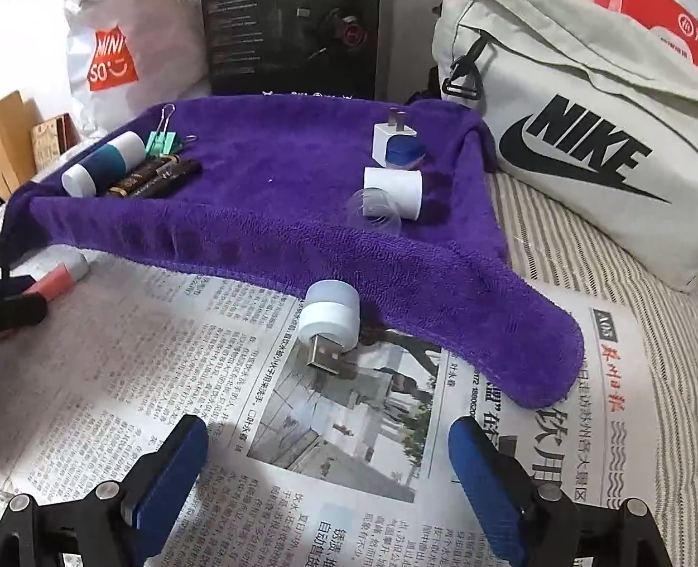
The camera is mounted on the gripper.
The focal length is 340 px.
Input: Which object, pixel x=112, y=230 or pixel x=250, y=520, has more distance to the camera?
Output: pixel x=112, y=230
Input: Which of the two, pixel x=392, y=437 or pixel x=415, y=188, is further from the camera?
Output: pixel x=415, y=188
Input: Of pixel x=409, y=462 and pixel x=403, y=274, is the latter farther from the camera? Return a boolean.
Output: true
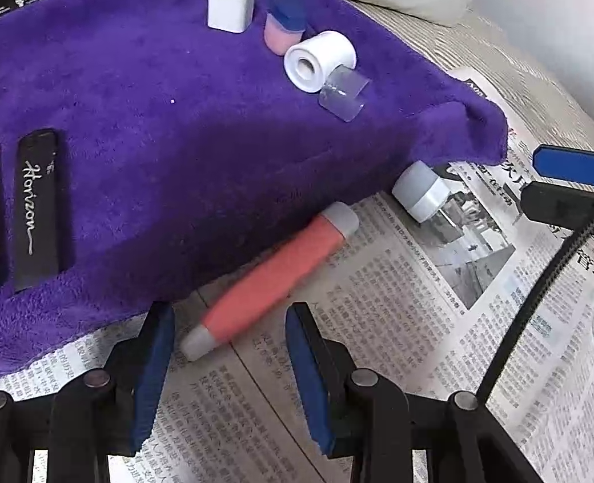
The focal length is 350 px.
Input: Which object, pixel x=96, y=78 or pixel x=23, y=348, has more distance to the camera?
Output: pixel x=96, y=78
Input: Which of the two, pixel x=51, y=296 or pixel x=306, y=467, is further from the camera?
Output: pixel x=306, y=467
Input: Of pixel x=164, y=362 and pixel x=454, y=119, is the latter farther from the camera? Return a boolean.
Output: true
